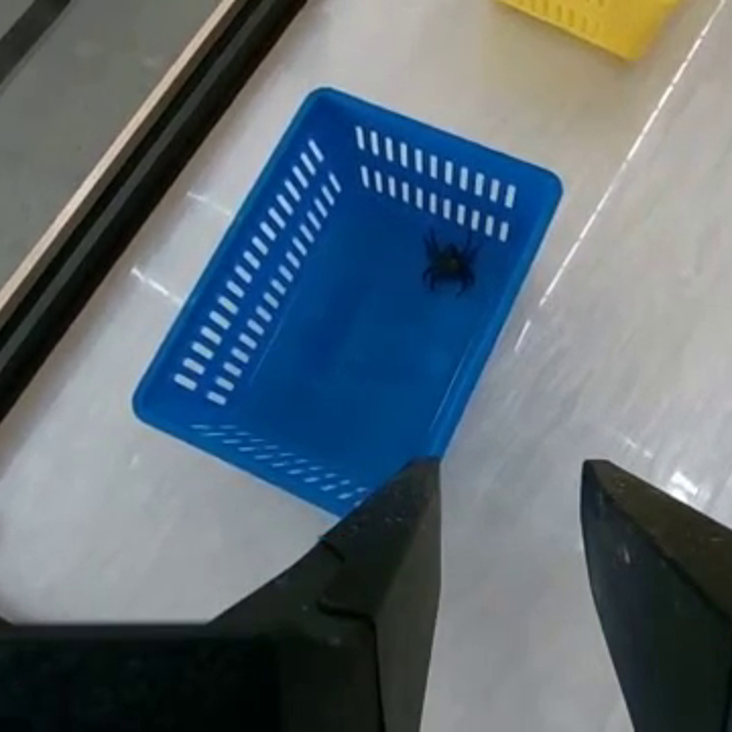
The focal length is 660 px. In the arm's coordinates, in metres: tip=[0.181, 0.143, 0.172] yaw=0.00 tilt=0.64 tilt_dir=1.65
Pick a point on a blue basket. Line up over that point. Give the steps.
Blue basket: at (346, 306)
Going straight down, the gripper lands at: (506, 536)
Error right in the image ≈ -0.070 m
Error up in the image ≈ 0.104 m
Image right, in the arm's axes = (cos(yaw), sin(yaw)) = (cos(0.00), sin(0.00)) = (1.000, 0.000)
Image up, in the arm's axes = (-sin(yaw), cos(yaw)) = (0.000, 1.000)
Move = error right × image right + error up × image up = -0.070 × (1.000, 0.000) + 0.104 × (0.000, 1.000) = (-0.070, 0.104) m
Goal = tip + move = (0.181, 0.143) + (-0.070, 0.104) = (0.111, 0.247) m
Distance to move = √((-0.070)² + 0.104²) = 0.125 m
Lined up before the move (within 0.02 m)? 0.125 ≥ 0.02, so no
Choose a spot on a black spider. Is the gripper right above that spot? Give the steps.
Black spider: at (448, 259)
Going straight down, the gripper lands at: (506, 536)
Error right in the image ≈ -0.023 m
Error up in the image ≈ 0.124 m
Image right, in the arm's axes = (cos(yaw), sin(yaw)) = (cos(0.00), sin(0.00)) = (1.000, 0.000)
Image up, in the arm's axes = (-sin(yaw), cos(yaw)) = (0.000, 1.000)
Move = error right × image right + error up × image up = -0.023 × (1.000, 0.000) + 0.124 × (0.000, 1.000) = (-0.023, 0.124) m
Goal = tip + move = (0.181, 0.143) + (-0.023, 0.124) = (0.158, 0.267) m
Distance to move = √((-0.023)² + 0.124²) = 0.126 m
Lined up (within 0.02 m)? 0.126 ≥ 0.02, so no
